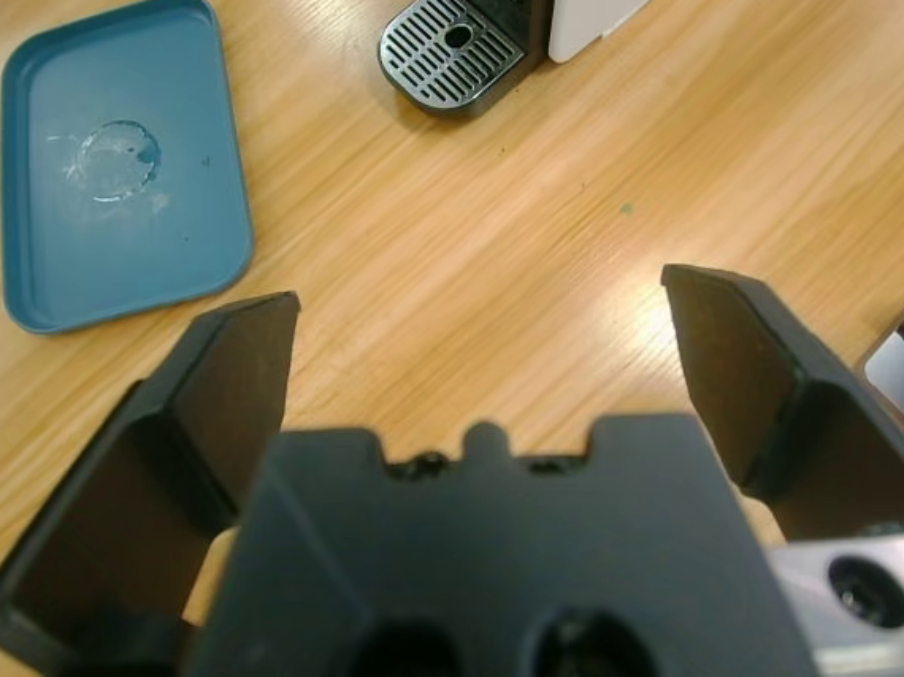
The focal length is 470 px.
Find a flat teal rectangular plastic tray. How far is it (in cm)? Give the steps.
Position in the image: (119, 164)
Edge pixels: (3, 181), (236, 142)
Size in pixels = sqrt((236 - 3)^2 + (181 - 142)^2) = 236 px
Real size ≈ 17.0 cm
Distance from the camera = focal length * real size / size in pixels = 470 * 17.0 / 236 = 33.9 cm
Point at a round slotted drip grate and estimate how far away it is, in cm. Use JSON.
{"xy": [454, 42], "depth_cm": 31.2}
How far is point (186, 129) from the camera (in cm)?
33.4
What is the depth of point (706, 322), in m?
0.100
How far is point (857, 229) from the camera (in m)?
0.304
